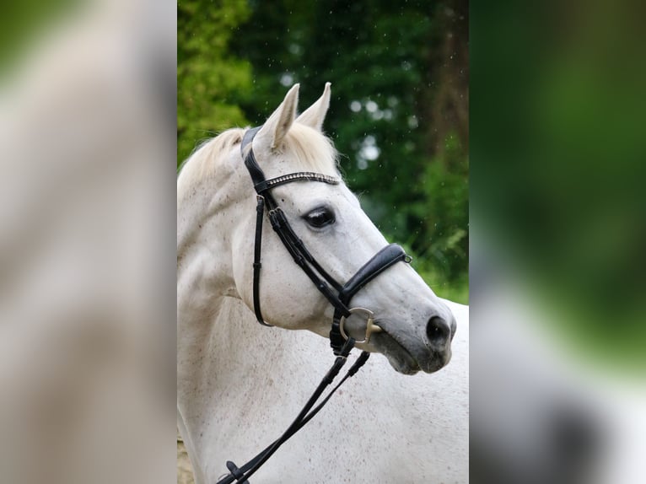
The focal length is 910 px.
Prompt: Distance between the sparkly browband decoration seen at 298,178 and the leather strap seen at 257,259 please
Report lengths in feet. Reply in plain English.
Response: The distance is about 0.6 feet.

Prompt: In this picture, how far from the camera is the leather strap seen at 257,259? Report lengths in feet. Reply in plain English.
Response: Looks like 6.2 feet.

